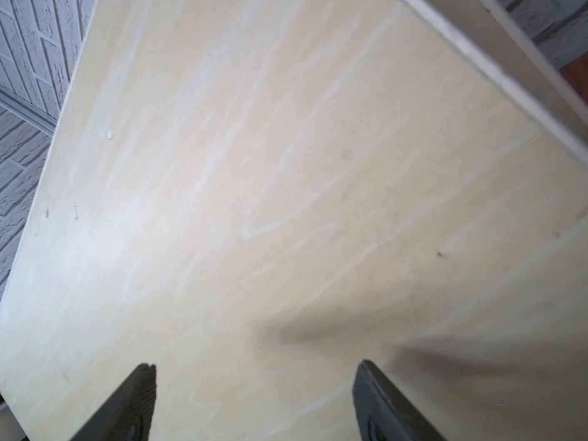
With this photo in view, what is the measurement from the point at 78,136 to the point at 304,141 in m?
0.120

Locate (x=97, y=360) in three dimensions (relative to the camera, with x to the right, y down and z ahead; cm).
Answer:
(-13.4, 8.9, 17.5)

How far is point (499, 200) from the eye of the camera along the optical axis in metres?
0.086

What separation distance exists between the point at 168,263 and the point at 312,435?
0.102 metres

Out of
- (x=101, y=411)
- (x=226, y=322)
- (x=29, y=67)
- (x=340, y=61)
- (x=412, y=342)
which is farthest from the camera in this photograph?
(x=29, y=67)

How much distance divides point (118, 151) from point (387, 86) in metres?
0.119

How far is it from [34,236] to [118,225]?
3.23 inches

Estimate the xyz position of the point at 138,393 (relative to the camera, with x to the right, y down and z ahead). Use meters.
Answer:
(-0.045, 0.047, 0.076)

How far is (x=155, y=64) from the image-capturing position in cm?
10.7

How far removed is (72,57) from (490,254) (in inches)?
31.53

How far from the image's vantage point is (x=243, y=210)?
11.2cm

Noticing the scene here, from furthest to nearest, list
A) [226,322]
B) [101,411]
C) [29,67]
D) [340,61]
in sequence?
[29,67] > [226,322] > [340,61] > [101,411]

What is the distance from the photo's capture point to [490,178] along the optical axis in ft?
0.277

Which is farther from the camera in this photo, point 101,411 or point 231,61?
point 231,61

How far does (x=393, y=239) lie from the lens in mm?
98

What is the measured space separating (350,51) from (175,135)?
2.87 inches

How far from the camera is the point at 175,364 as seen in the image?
0.493 feet

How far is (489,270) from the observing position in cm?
9.3

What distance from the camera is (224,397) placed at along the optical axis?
0.475 feet

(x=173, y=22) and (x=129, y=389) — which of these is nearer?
(x=129, y=389)

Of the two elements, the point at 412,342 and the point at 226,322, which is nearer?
the point at 412,342

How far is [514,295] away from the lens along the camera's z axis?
0.093m

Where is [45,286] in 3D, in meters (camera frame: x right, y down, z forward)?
(-0.173, 0.043, 0.174)
